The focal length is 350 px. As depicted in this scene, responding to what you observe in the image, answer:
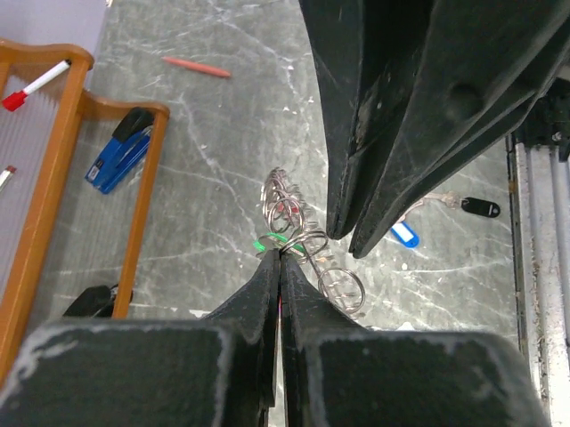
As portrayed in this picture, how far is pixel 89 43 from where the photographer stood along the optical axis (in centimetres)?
67.5

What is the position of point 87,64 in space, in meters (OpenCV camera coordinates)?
(-0.261, -0.201, 0.458)

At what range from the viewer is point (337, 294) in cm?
46.9

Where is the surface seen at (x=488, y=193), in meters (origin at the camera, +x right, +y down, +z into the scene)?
(0.277, -0.030, 0.470)

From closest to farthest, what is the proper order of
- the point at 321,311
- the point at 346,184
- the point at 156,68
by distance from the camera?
1. the point at 321,311
2. the point at 346,184
3. the point at 156,68

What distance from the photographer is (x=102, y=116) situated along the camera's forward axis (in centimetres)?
61.0

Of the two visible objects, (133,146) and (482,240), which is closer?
(482,240)

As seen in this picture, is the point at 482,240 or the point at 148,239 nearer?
the point at 482,240

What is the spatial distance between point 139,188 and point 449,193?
0.459 m

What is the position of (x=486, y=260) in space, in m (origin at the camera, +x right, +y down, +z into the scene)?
(0.263, 0.058, 0.449)

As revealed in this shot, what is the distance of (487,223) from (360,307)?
0.203 m

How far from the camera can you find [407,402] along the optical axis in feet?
0.097

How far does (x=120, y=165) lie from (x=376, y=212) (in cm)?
54.9

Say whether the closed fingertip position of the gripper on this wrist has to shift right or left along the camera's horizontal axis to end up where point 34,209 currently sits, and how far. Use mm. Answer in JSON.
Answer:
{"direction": "left", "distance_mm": 296}

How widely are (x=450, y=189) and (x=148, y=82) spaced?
0.541 meters

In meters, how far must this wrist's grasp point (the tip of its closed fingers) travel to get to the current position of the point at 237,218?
0.387

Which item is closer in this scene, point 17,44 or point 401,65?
point 401,65

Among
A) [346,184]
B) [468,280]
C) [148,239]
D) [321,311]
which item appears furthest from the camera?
[148,239]

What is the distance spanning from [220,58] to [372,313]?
1.616ft

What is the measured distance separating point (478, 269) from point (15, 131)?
0.635 metres

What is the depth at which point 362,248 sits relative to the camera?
0.131 meters

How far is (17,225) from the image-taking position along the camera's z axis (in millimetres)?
415

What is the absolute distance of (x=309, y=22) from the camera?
84mm

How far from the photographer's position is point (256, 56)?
600mm

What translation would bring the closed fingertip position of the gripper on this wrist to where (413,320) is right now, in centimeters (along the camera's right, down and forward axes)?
(16.5, 11.6, 29.8)

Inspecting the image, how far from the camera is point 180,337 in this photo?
0.109 ft

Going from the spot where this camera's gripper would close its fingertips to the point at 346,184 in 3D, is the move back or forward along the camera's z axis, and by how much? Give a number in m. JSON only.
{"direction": "back", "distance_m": 0.034}
